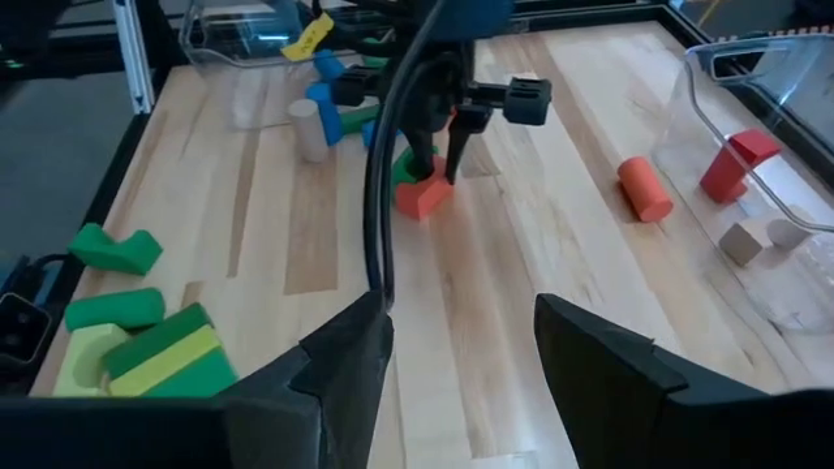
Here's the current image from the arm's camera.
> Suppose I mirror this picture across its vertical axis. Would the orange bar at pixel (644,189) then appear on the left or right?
left
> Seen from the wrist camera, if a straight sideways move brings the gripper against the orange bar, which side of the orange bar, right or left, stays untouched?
right
